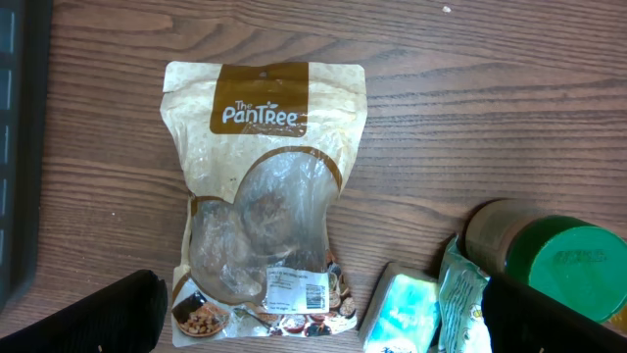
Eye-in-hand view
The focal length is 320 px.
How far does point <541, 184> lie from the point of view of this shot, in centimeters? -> 27.0
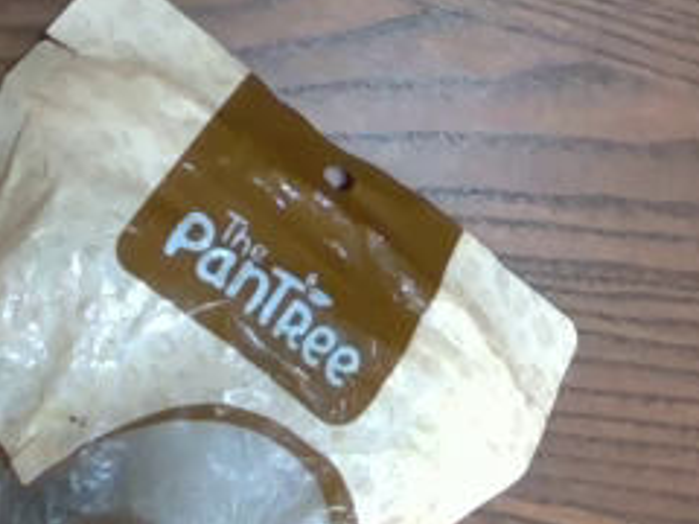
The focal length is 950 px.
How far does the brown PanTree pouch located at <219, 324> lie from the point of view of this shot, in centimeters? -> 20.8
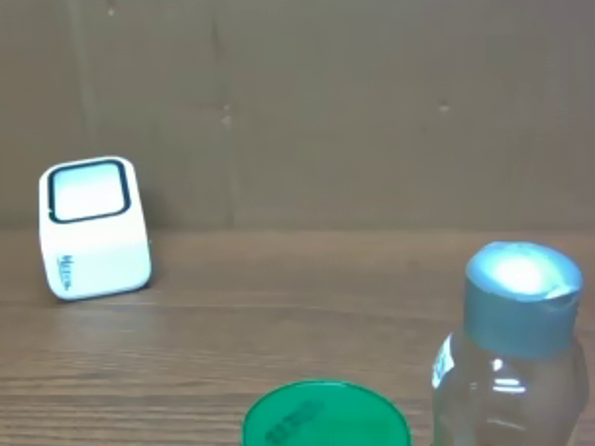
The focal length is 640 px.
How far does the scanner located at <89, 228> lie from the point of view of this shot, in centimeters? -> 51.2
